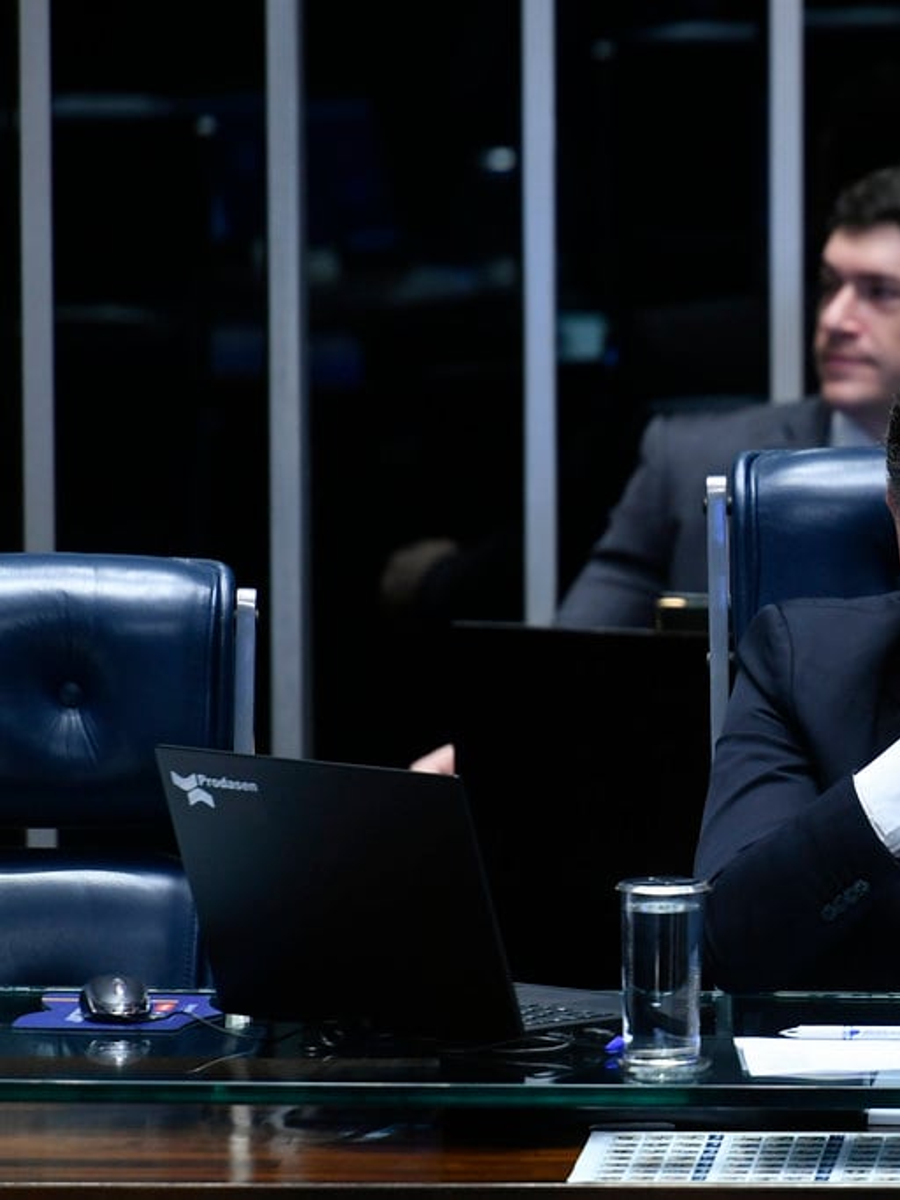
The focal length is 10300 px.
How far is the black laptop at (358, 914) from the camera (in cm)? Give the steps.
Edges: (204, 954), (619, 995)
Physical size ≈ 33.7 cm
Apparent size = √((619 - 204)² + (995 - 954)²) = 417 px
Distance from the camera = focal length · physical size / apparent size = 10300 · 33.7 / 417 = 832.4 cm
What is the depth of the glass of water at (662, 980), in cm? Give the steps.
Edges: (662, 878), (662, 1081)
Physical size ≈ 16.4 cm
Apparent size = 1081 - 878 = 203 px
Distance from the camera = focal length · physical size / apparent size = 10300 · 16.4 / 203 = 832.1 cm
